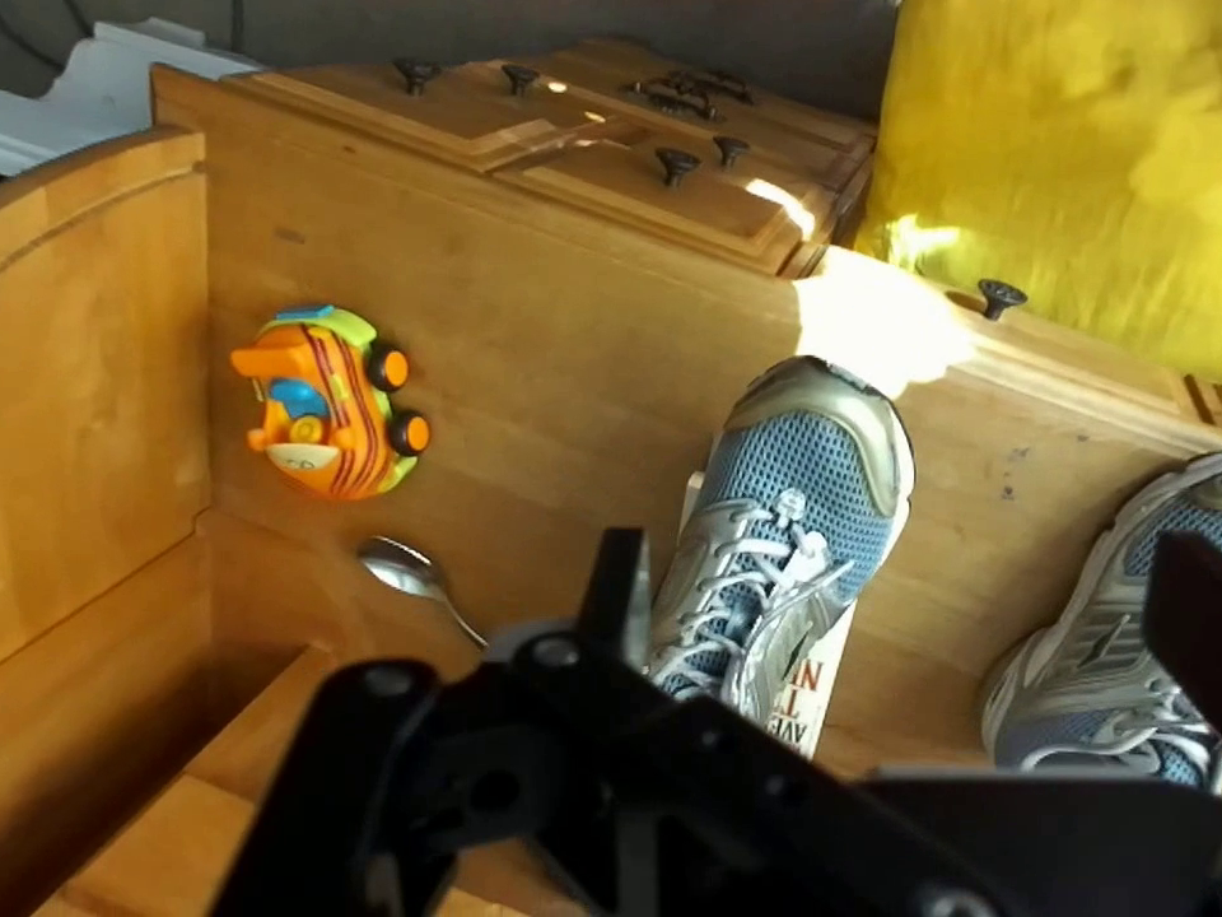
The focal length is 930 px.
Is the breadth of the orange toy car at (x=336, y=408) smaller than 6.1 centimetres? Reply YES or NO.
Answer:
NO.
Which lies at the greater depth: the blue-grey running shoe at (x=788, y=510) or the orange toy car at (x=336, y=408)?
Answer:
The orange toy car.
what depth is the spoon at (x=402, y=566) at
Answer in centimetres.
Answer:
63.2 centimetres.
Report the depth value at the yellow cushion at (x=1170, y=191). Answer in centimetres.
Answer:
62.0 centimetres.
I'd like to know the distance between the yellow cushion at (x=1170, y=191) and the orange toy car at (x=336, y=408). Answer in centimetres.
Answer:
54.8 centimetres.
